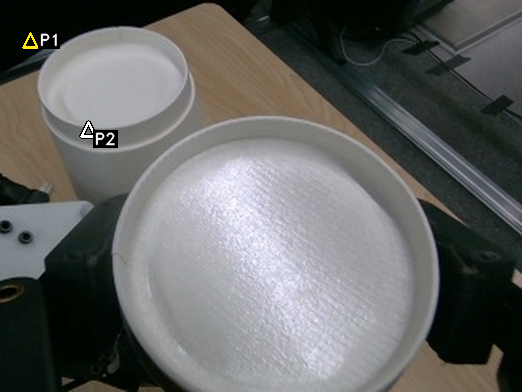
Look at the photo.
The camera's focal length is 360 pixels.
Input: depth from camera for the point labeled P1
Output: roughly 52.5 cm
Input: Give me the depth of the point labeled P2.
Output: roughly 12.6 cm
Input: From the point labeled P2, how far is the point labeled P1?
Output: roughly 54.6 cm
